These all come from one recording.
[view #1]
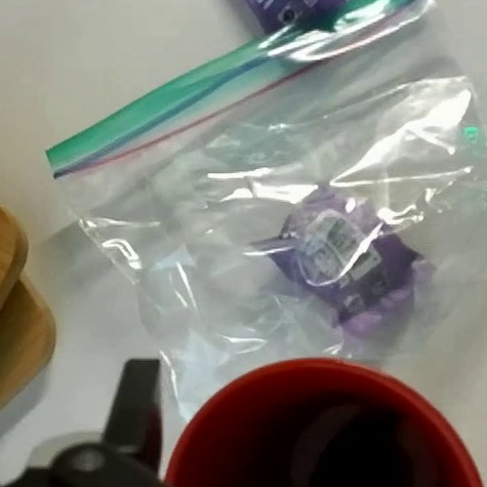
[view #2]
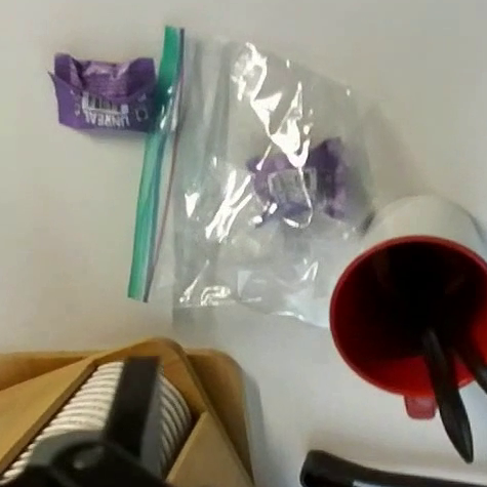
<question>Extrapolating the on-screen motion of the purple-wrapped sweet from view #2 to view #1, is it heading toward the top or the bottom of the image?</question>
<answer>The bottom</answer>
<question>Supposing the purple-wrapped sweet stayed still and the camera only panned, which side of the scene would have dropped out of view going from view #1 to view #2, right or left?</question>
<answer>Left</answer>
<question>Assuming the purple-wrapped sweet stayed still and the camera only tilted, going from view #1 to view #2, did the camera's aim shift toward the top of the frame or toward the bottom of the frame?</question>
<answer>Toward the bottom of the frame</answer>
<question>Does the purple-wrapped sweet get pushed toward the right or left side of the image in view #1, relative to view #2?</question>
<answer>Right</answer>
